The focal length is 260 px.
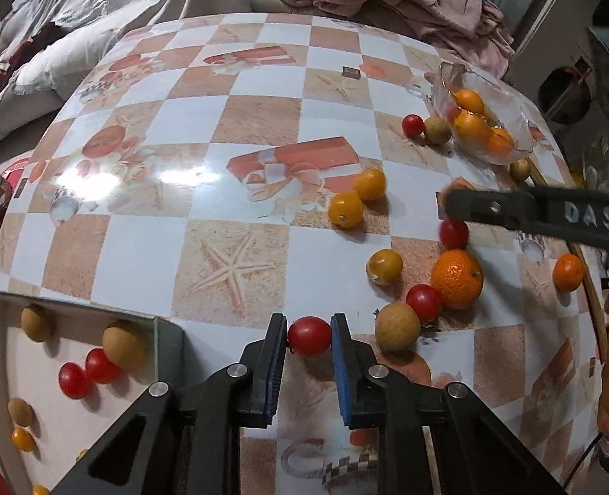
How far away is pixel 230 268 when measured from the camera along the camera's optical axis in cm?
14.6

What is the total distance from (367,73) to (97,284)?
31.9 cm

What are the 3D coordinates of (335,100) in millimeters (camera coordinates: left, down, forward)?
(-28, -134, 209)

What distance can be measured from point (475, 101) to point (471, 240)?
0.533 feet

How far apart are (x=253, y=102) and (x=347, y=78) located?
105mm

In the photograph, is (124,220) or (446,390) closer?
(446,390)

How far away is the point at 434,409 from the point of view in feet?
0.199

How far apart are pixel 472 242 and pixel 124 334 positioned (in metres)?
0.237

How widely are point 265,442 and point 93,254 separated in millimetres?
165

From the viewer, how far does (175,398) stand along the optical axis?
0.066m

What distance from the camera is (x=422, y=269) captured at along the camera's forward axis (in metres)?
0.159

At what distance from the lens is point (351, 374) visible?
0.078 meters

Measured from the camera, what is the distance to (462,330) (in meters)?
0.146

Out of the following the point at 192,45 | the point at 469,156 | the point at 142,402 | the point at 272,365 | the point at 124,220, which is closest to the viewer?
the point at 142,402

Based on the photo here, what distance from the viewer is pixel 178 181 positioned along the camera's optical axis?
163mm

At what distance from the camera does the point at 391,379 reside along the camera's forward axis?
7.2 cm

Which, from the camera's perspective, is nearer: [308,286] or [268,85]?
[308,286]

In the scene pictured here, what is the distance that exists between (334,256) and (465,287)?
81mm

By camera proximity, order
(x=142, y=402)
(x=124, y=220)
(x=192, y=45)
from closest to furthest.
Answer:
(x=142, y=402), (x=124, y=220), (x=192, y=45)

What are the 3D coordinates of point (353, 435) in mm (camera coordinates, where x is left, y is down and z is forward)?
(-27, 107, 118)

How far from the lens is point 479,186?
19.4 centimetres

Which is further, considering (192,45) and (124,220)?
(192,45)

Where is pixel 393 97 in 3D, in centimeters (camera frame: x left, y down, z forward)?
(-9.0, -15.5, 22.3)
